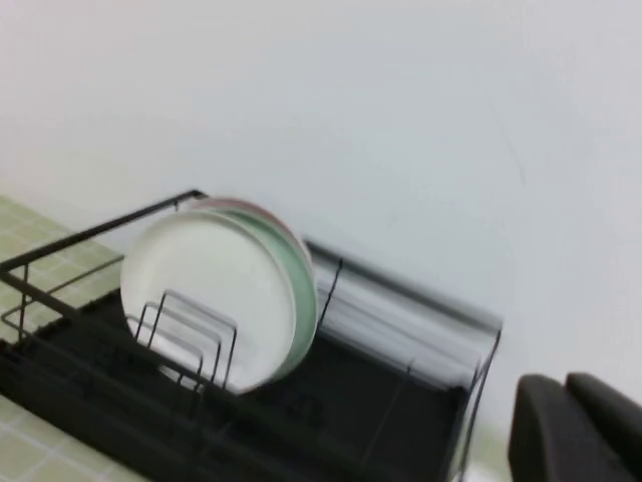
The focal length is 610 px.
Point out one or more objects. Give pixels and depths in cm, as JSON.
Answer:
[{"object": "white plate", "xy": [205, 291], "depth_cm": 62.0}, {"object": "rack", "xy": [91, 392], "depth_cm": 55.7}]

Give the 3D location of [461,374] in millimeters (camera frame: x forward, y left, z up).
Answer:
(723, -170, -141)

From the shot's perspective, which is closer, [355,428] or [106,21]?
[355,428]

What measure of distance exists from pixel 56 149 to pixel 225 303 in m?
0.43

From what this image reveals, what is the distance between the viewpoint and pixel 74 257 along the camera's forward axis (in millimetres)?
765

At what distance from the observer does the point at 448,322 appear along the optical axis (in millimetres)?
709

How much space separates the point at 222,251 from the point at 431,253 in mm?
241

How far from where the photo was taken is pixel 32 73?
33.33 inches

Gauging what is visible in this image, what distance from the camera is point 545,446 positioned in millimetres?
92

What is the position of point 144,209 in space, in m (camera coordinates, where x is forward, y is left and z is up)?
(0.691, 0.197, 0.051)

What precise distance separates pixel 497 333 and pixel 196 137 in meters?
0.44

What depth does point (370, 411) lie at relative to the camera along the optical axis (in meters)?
0.64

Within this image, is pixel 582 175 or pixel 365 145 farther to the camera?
pixel 365 145

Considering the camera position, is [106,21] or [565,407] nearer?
[565,407]

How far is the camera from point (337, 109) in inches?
26.89

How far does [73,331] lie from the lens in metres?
0.63

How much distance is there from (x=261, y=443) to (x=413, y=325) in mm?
252

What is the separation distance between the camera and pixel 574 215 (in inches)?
24.27
